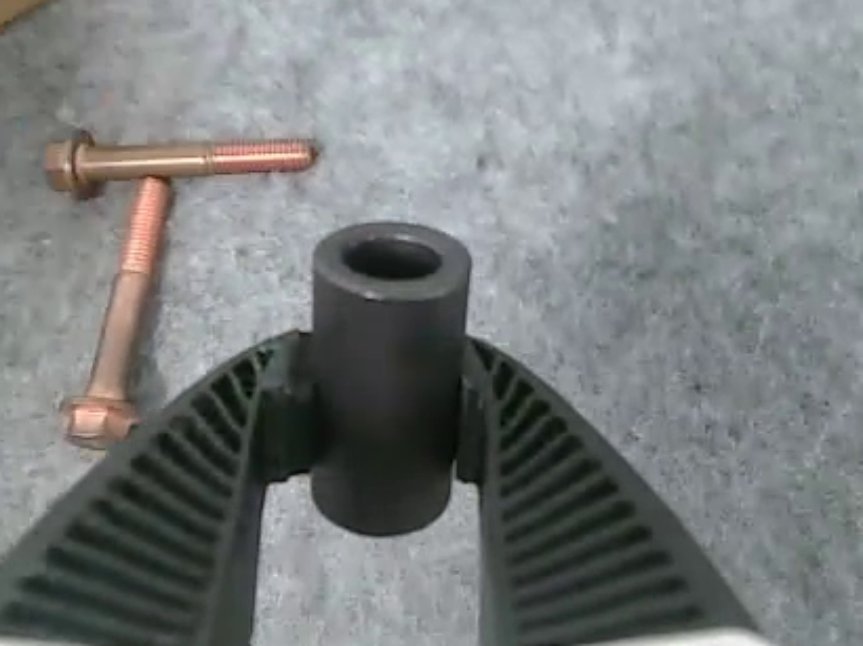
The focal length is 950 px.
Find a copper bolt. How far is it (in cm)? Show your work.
Pixel: (83, 165)
Edge pixels: (47, 164), (310, 164)
Size in pixels = 310 - 47 = 263 px
Physical size ~ 7.5 cm
Distance = focal length * physical size / size in pixels = 950 * 7.5 / 263 = 27.1 cm
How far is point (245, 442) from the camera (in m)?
0.106
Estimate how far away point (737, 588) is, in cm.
21.3
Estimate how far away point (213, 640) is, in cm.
8.2
